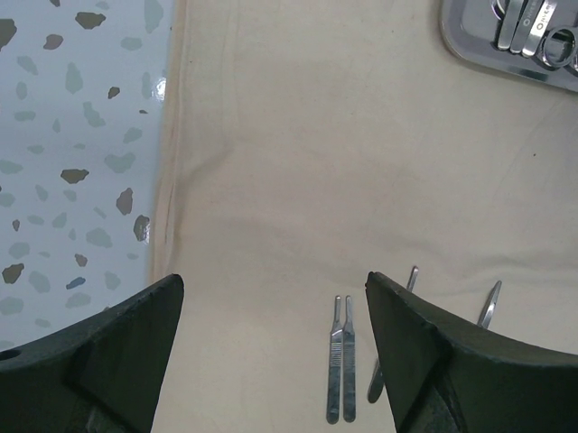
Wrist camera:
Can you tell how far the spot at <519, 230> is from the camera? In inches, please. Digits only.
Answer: 11.5
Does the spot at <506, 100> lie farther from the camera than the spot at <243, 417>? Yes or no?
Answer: no
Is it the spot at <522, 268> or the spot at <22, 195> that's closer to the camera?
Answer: spot at <22, 195>
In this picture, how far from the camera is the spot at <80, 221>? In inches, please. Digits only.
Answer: 10.3
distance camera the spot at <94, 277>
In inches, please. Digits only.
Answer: 10.8
